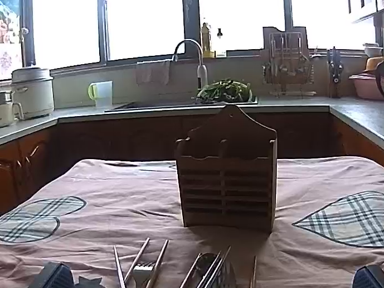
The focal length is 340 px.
How wide is the wooden holder seen at (x=227, y=183), so I know how far to open the claw?
(A) 22.9 centimetres (B) 15.1 centimetres (C) 34.7 centimetres
-> B
Could you estimate how far the wooden holder seen at (x=227, y=183) is from the camera?
(A) 31.2 centimetres (B) 50.9 centimetres
-> B
